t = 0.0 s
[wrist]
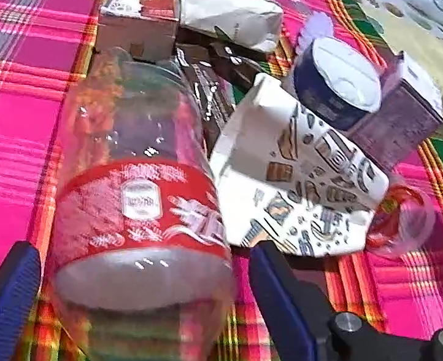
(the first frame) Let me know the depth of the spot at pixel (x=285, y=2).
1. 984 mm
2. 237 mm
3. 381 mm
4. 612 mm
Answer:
3
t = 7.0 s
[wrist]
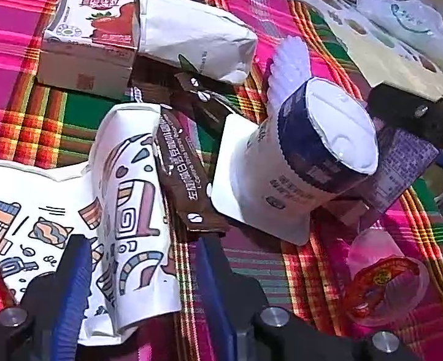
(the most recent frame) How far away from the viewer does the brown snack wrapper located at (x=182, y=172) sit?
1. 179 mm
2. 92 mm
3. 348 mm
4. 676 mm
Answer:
1
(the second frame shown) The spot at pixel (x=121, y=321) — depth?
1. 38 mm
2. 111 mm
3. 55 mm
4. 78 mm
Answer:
2
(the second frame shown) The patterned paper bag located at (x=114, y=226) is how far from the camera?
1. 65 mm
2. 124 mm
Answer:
2
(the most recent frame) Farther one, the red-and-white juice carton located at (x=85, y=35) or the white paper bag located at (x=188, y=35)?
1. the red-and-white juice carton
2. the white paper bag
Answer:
2
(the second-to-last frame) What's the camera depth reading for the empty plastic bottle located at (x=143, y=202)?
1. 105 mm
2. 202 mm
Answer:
1
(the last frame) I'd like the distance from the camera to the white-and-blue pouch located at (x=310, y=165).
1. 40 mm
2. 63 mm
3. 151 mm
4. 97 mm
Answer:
3
